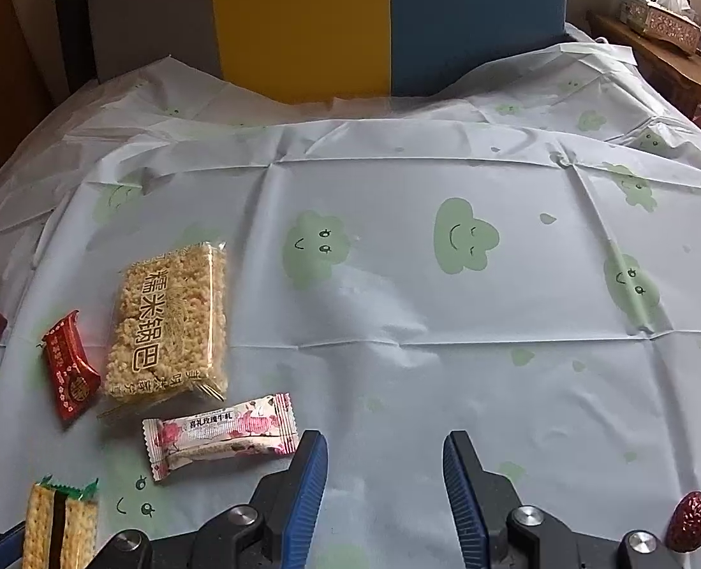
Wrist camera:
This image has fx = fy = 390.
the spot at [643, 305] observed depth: 20.5 cm
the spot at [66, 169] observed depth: 42.0 cm
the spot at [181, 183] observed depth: 31.2 cm
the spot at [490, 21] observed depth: 63.4 cm
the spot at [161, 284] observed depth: 22.4 cm
